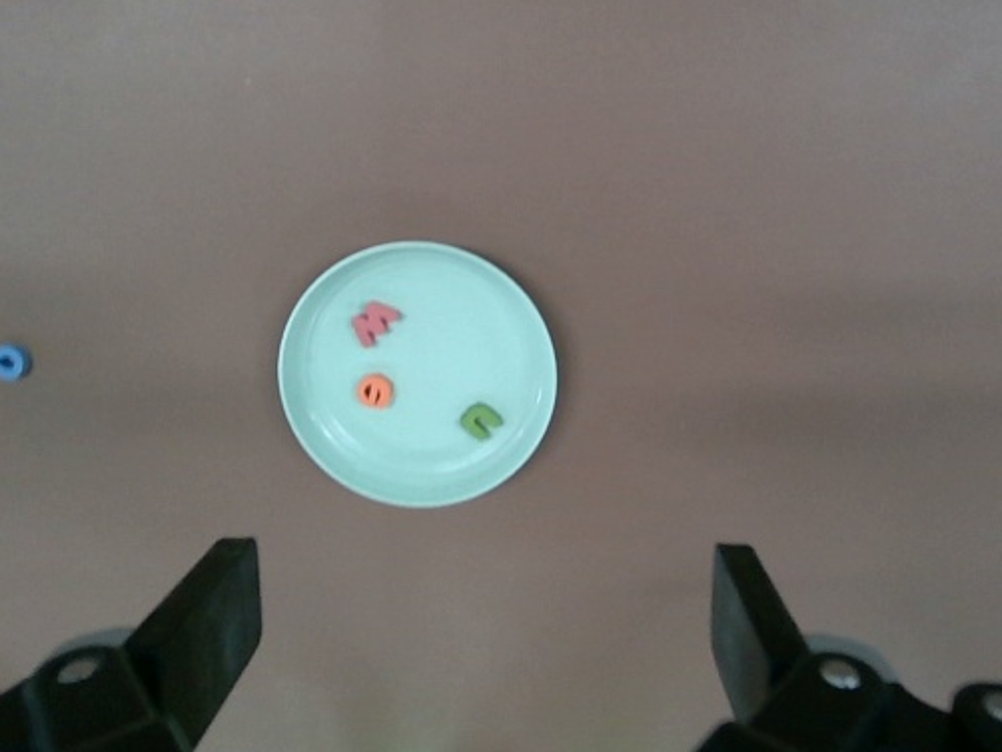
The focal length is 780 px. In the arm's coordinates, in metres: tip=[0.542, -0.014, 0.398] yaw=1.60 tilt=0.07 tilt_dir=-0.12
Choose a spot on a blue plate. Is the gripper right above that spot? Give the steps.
Blue plate: at (466, 362)
Spot straight below the gripper: (528, 263)
Error right in the picture ~ -0.047 m
Error up in the picture ~ -0.073 m
Picture right, in the arm's axes = (cos(yaw), sin(yaw)) = (cos(1.60), sin(1.60)) = (-0.029, 1.000)
Picture up, in the arm's axes = (-sin(yaw), cos(yaw)) = (-1.000, -0.029)
Move = error right * picture right + error up * picture up = -0.047 * (-0.029, 1.000) + (-0.073) * (-1.000, -0.029) = (0.074, -0.045) m
Target = tip + move = (0.542, -0.014) + (0.074, -0.045) = (0.616, -0.059) m
Length of the move = sqrt(0.074**2 + (-0.045)**2) = 0.087 m
Lined up (within 0.02 m)? 0.087 >= 0.02, so no
